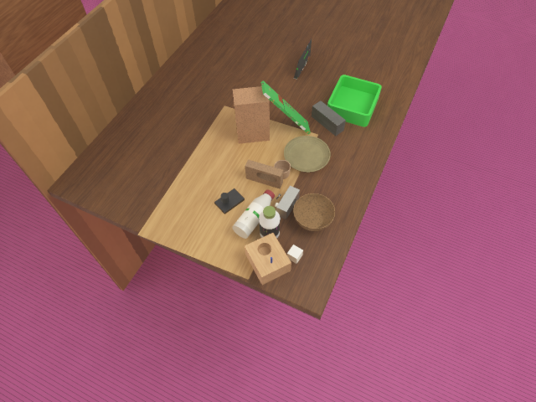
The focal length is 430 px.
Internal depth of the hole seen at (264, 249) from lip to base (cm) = 2.2
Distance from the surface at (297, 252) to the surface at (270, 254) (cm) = 7.0
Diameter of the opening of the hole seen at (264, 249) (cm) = 3.4
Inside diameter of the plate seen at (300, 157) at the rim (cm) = 12.9
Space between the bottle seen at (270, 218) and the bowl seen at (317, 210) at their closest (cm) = 4.1
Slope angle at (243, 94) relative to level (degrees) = 0
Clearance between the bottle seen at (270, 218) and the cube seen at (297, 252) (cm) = 5.2
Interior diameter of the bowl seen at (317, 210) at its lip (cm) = 10.4
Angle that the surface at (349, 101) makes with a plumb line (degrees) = 90
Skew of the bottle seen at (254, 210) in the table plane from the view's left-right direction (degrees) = 57
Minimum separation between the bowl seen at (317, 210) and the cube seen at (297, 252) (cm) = 5.2
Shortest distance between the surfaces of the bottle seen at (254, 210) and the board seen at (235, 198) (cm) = 3.4
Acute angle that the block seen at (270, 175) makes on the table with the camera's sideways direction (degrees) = 21
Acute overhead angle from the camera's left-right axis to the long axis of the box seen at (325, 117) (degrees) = 50
